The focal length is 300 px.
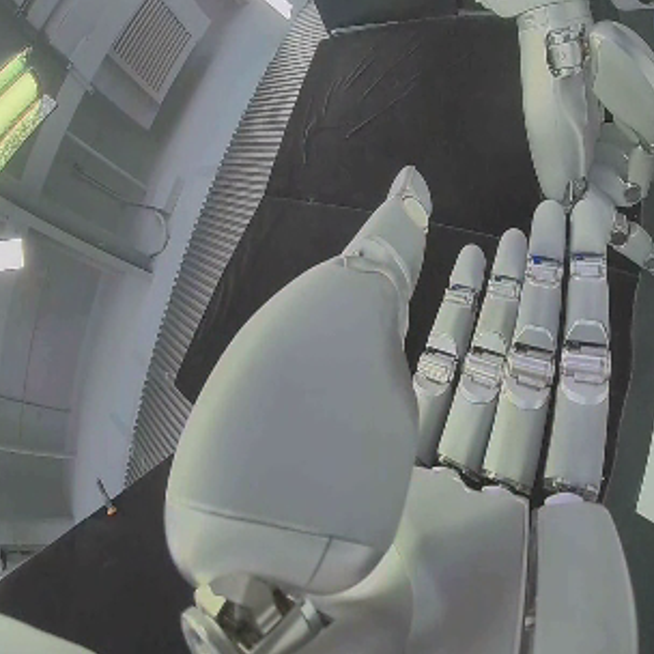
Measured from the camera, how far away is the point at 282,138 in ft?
3.898

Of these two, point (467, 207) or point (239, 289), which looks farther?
point (239, 289)

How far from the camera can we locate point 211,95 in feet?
5.913

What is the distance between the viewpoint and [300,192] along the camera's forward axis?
1069 millimetres

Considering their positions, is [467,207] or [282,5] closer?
[467,207]

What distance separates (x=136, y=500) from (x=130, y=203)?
203.1 cm

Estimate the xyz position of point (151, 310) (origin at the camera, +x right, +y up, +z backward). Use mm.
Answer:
(-1113, 62, -1693)

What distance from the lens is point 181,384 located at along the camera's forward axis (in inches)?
48.58

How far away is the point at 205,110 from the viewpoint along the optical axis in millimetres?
1800

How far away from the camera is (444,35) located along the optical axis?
0.849 m

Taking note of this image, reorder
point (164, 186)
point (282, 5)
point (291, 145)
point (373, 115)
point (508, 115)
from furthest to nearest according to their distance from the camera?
point (164, 186) > point (282, 5) > point (291, 145) > point (373, 115) > point (508, 115)

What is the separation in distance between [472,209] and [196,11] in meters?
2.517

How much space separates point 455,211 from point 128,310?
209.6cm

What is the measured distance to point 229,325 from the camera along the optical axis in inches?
44.91

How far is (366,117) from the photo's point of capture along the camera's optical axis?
95.5 cm

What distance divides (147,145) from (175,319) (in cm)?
137.9

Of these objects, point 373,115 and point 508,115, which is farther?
point 373,115

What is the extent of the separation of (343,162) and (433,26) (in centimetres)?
63.2

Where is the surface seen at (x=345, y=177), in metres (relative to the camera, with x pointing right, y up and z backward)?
(0.056, 0.419, -0.963)

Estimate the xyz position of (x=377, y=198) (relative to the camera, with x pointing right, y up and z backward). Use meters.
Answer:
(0.155, 0.325, -0.873)

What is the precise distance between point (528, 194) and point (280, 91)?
4.395 feet

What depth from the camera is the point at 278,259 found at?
42.21 inches

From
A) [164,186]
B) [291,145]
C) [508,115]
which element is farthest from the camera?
[164,186]
